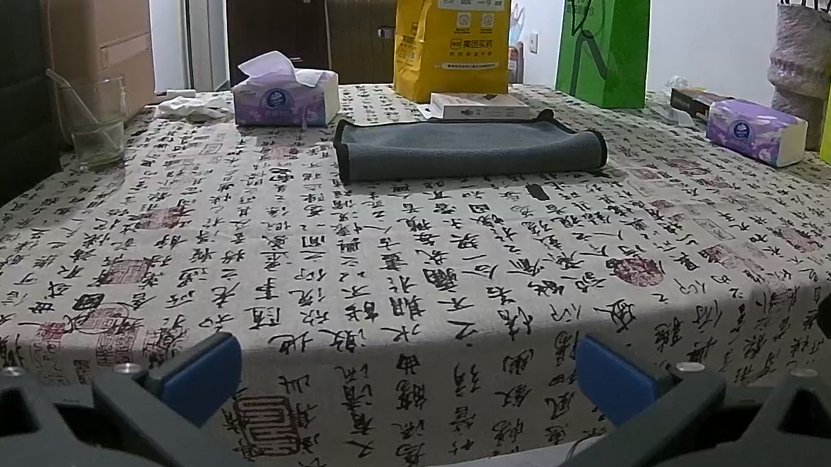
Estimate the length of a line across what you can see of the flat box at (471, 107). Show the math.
Real size ~ 15.7 cm
Opposite edges: (428, 107), (535, 108)
Size in the image = sqrt((535 - 428)**2 + (108 - 107)**2) = 107 px
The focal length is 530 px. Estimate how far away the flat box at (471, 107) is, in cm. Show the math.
Distance = focal length * real size / size in the image = 530 * 15.7 / 107 = 77.8 cm
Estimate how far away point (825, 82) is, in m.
0.63
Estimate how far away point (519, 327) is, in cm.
29.8
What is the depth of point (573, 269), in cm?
35.8
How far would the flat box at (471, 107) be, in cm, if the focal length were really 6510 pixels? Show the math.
Distance = focal length * real size / size in the image = 6510 * 15.7 / 107 = 955.2 cm
